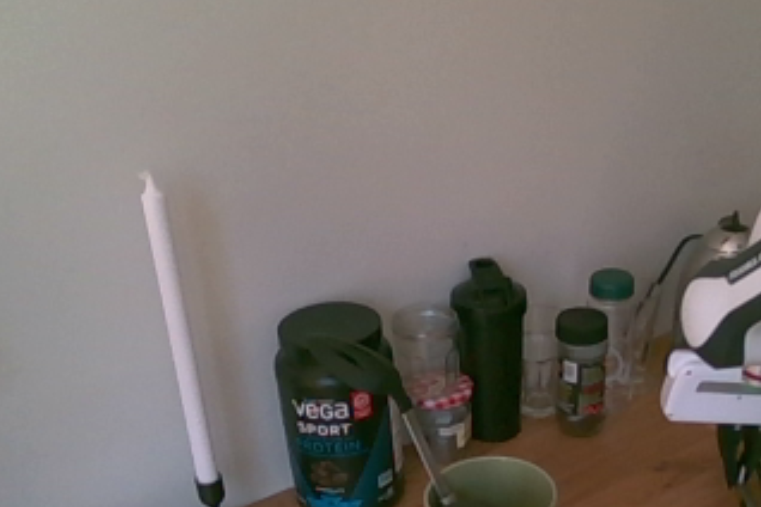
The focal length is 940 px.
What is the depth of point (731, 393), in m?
1.00
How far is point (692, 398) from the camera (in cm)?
100.6
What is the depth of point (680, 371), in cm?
98.9
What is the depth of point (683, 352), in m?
0.99
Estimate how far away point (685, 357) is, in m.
0.99
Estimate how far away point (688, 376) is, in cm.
99.1
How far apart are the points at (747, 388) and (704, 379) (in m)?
0.05
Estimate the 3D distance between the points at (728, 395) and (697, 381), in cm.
4.0
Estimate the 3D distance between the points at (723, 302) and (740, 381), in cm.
21.4
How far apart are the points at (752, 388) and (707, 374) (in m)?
0.06
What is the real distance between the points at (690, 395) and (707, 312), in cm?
19.7
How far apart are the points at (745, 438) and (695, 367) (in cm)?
11.8
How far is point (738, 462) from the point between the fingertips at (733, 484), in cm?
4.1
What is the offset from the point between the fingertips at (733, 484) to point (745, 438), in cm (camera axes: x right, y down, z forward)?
0.1, -5.5, -4.8
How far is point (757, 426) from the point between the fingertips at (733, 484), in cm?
9.0
